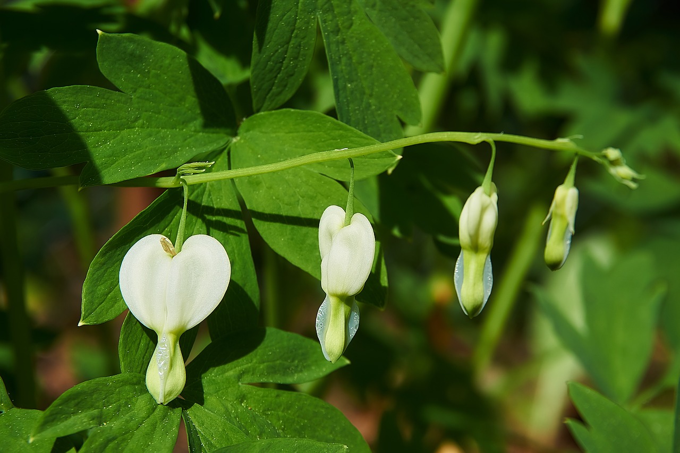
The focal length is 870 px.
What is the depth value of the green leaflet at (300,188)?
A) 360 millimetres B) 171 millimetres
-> B
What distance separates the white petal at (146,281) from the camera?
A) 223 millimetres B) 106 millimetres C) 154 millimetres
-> C
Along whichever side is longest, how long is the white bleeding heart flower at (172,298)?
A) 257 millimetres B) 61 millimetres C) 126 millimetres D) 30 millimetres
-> D
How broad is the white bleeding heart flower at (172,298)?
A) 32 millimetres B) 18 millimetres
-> B
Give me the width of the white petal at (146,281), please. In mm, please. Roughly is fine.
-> 8 millimetres
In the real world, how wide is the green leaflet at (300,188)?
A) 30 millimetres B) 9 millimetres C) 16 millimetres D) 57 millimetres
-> A
